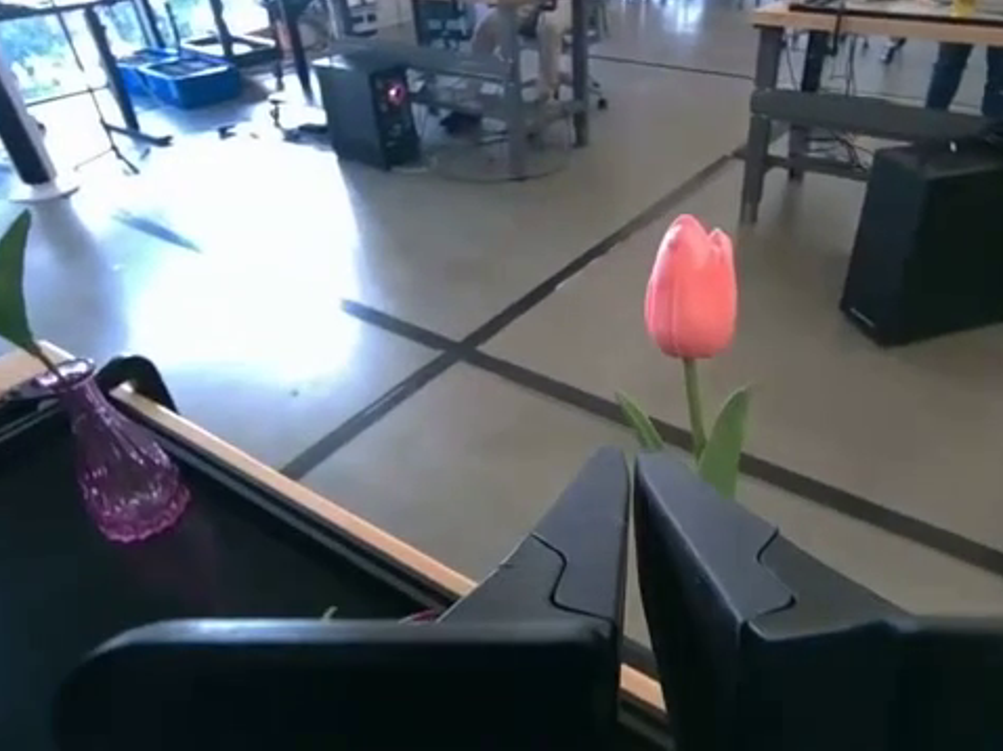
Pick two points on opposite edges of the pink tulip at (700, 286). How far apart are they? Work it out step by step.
Real span ≈ 2.9 cm
Opposite edges: (649, 286), (735, 286)
Apparent span = 735 - 649 = 86 px
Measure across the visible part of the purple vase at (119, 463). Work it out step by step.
Real span ≈ 15.0 cm
Opposite edges: (68, 361), (154, 534)
Apparent span = √((154 - 68)² + (534 - 361)²) = 193 px
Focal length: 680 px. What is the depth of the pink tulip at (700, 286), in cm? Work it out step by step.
Distance from the camera = focal length · real span / apparent span = 680 · 2.9 / 86 = 22.9 cm
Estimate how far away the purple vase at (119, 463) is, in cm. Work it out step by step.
Distance from the camera = focal length · real span / apparent span = 680 · 15.0 / 193 = 52.8 cm
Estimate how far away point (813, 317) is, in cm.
229.1
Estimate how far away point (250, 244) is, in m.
2.839
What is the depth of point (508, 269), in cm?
261.6
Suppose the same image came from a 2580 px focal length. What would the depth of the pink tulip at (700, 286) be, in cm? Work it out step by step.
Distance from the camera = focal length · real span / apparent span = 2580 · 2.9 / 86 = 87.0 cm
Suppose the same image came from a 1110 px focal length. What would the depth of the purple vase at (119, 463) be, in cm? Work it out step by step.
Distance from the camera = focal length · real span / apparent span = 1110 · 15.0 / 193 = 86.3 cm
